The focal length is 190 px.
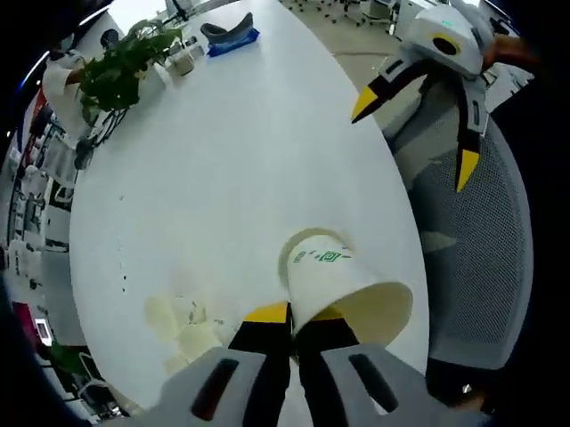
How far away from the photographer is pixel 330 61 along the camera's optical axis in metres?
0.34

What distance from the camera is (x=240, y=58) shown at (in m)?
0.39

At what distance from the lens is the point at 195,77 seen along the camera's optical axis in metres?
0.40

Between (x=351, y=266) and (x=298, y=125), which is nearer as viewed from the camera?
(x=351, y=266)

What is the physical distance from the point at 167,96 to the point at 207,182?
1.271 ft

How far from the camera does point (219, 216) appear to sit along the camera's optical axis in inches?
11.16

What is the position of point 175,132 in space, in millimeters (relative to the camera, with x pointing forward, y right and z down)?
(347, -265, -186)

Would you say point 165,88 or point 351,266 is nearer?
point 351,266

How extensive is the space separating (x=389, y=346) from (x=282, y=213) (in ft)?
0.90

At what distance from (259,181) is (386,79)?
0.23 metres

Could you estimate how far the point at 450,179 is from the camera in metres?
0.21

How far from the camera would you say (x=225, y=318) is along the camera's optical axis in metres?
0.25

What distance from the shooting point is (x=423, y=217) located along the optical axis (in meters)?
0.27

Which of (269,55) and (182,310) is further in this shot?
(269,55)

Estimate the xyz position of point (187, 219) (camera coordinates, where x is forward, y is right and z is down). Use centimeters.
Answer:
(29.1, -17.6, 1.2)

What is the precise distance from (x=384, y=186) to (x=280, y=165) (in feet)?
0.55

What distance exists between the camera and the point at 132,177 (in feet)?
1.12
